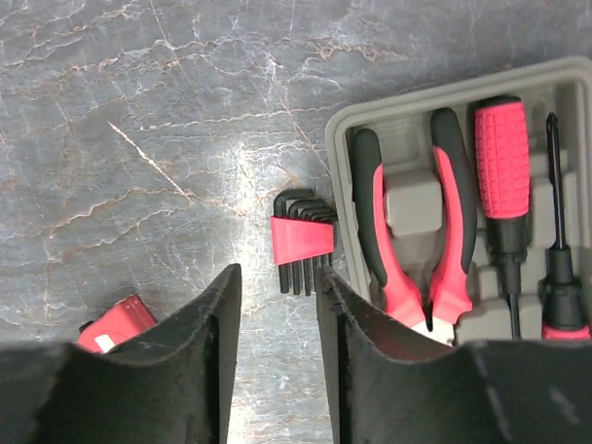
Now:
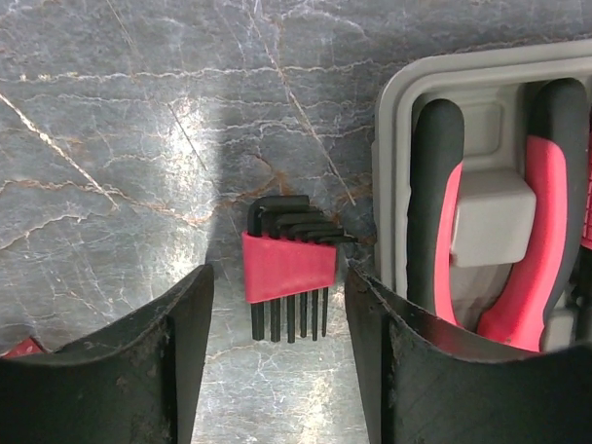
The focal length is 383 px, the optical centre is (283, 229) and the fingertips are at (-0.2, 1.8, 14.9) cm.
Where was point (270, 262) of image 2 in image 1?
[289, 236]
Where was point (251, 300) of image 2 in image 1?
[278, 262]
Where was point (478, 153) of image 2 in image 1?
[404, 160]
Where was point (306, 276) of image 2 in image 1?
[314, 244]
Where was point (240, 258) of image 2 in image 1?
[270, 235]
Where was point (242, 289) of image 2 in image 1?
[272, 257]
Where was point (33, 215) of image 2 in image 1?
[142, 211]
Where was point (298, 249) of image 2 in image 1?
[307, 226]
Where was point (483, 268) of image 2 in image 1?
[422, 237]
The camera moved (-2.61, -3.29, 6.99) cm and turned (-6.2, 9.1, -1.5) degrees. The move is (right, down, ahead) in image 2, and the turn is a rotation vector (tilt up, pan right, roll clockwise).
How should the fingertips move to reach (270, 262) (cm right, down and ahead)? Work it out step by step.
Match in image 1: (289, 236)
Lens distortion: small
Corrected for the turn = (289, 236) rotated by (6.2, -9.1, 1.5) degrees = (228, 194)
Shift in y = 194 - 262 = -68 px
Pixels from centre = 194 - 229 = -35 px
Depth = (focal length × move down - pixels from centre × move ahead) / shift = (383 × (-3.29) - (-35) × 6.99) / (-68) = (-1260.07 - (-244.65)) / (-68) = -1015.42 / (-68) = 14.9 cm
Right of the camera = (x - centre x) × depth / focal length = (270 - 283) × 14.9 / 383 = -0.5 cm
Down from the camera = (y - centre y) × depth / focal length = (262 - 229) × 14.9 / 383 = 1.3 cm
From the fingertips = (right, down, depth) - fingertips = (-0.5, 1.3, 14.9) - (-0.2, 1.8, 14.9) = (-0.3, -0.5, 0.0) cm
Between the fingers? yes
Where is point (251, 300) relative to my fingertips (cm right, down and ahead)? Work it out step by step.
Match in image 1: (278, 262)
Lens distortion: small
Corrected for the turn = (278, 262) rotated by (6.2, -9.1, 1.5) degrees = (216, 220)
Shift in y = 220 - 300 = -80 px
Pixels from centre = 220 - 229 = -9 px
Depth = (focal length × move down - pixels from centre × move ahead) / shift = (383 × (-3.29) - (-9) × 6.99) / (-80) = (-1260.07 - (-62.91)) / (-80) = -1197.16 / (-80) = 15.0 cm
Right of the camera = (x - centre x) × depth / focal length = (251 - 283) × 15.0 / 383 = -1.3 cm
Down from the camera = (y - centre y) × depth / focal length = (300 - 229) × 15.0 / 383 = 2.8 cm
From the fingertips = (right, down, depth) - fingertips = (-1.3, 2.8, 15.0) - (-0.2, 1.8, 14.9) = (-1.1, 1.0, 0.1) cm
Between the fingers? yes
